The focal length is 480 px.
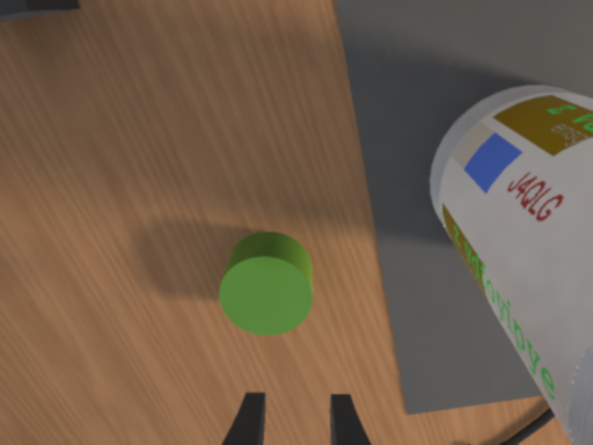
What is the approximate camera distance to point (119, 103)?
0.557 feet

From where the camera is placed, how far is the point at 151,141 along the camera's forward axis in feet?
0.575

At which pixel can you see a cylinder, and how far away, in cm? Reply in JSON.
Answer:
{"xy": [268, 284], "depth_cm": 17.5}

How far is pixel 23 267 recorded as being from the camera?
0.199 m

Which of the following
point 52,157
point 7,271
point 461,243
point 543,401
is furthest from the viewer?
point 543,401

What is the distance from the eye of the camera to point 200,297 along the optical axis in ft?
0.665

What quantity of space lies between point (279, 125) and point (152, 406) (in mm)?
148

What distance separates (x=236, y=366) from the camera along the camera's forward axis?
0.218m

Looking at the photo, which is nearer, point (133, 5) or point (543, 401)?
point (133, 5)

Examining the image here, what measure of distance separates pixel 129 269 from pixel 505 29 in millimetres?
164

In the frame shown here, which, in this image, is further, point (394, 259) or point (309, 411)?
point (309, 411)

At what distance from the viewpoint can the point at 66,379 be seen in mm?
223

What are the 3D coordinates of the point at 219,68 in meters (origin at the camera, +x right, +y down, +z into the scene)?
(-0.026, -0.052, 0.164)

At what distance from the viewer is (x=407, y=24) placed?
0.156m

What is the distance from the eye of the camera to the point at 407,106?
0.547 ft

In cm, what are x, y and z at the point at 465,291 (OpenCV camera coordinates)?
(6.9, 2.8, 19.7)

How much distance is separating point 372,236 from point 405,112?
0.049m

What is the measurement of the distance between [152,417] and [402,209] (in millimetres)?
155
